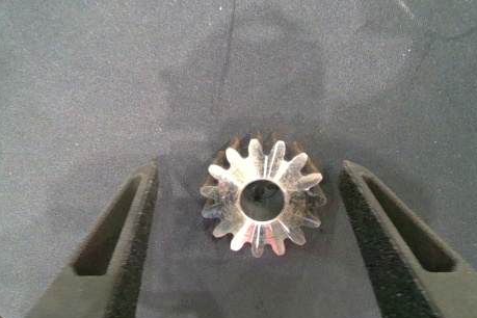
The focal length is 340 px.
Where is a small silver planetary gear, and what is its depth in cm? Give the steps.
Pixel: (265, 197)
Edge pixels: (208, 197), (322, 192)
Apparent size = √((322 - 208)² + (197 - 192)²) = 114 px
Actual size ≈ 3.8 cm
Depth = focal length × actual size / apparent size = 340 × 3.8 / 114 = 11.3 cm
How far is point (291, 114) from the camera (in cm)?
12.6
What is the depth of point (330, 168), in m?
0.13
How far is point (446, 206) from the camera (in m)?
0.13
